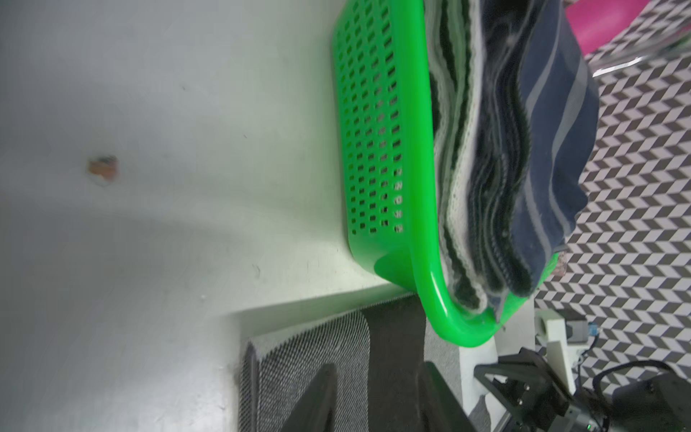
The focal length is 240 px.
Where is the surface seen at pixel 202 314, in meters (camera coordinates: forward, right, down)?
(0.130, -0.082, 0.046)

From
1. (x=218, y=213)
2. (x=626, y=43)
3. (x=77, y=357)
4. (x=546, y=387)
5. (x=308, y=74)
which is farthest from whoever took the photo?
(x=626, y=43)

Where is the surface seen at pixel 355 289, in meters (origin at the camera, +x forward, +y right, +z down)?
(0.212, 0.000, 0.055)

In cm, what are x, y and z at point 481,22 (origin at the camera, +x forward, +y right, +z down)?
(13.0, 6.8, -10.1)

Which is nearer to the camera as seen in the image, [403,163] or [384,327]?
[403,163]

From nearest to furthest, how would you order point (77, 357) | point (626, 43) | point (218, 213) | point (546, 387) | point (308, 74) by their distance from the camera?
point (77, 357) < point (218, 213) < point (308, 74) < point (546, 387) < point (626, 43)

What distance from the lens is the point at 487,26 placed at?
13.3cm

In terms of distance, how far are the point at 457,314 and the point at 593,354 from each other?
73.6 centimetres

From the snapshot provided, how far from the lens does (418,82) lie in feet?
0.39

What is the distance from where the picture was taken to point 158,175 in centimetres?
12.0

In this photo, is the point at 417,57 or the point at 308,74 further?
the point at 308,74

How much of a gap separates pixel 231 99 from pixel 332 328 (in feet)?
0.50

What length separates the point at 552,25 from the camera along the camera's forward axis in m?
0.16

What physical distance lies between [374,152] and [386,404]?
0.19 meters

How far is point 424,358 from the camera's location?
9.66 inches

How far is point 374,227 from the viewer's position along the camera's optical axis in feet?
0.53

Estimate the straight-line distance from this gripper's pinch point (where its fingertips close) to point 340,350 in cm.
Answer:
8.3

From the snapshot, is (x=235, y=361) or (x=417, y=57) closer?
(x=417, y=57)

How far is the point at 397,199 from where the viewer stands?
0.452 feet

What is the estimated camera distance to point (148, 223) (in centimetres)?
11.7

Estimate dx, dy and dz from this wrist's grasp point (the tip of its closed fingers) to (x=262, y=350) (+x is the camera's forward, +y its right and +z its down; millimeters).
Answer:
(42, -52, 18)

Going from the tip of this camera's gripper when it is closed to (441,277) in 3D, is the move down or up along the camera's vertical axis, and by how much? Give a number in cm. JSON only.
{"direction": "up", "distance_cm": 2.4}

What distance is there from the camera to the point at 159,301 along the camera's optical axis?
11.8cm

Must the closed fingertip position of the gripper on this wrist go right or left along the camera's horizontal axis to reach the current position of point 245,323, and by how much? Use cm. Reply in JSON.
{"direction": "left", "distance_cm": 6.6}

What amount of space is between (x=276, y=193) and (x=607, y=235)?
2.618 feet

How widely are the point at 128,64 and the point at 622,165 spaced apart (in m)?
0.89

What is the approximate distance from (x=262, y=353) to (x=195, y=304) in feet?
0.14
